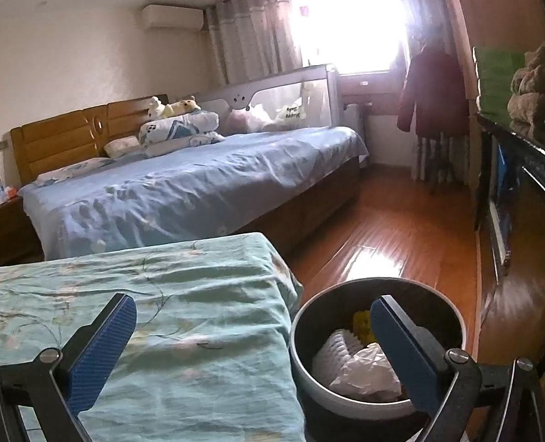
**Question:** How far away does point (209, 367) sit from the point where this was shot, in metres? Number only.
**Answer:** 0.24

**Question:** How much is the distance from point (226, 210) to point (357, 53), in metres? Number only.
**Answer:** 2.30

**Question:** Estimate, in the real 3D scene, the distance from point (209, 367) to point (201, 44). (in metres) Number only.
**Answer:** 3.75

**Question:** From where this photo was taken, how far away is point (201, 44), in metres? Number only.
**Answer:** 3.01

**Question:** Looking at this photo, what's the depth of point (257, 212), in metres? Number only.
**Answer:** 1.01

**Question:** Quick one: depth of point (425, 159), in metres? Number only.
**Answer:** 2.15

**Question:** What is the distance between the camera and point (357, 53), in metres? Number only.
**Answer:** 2.26

